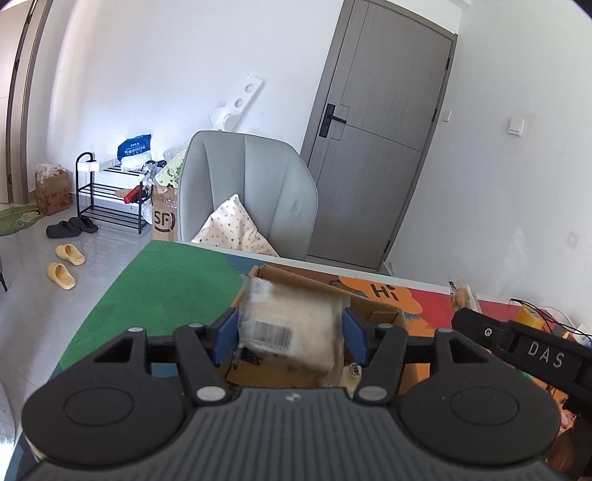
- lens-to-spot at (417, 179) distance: 5.8 feet
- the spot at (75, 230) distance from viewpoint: 4.7 feet
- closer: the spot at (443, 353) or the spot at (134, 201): The spot at (443, 353)
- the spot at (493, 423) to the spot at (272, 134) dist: 5.8 feet
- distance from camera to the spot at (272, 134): 5.4 feet
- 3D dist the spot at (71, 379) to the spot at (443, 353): 0.4 feet
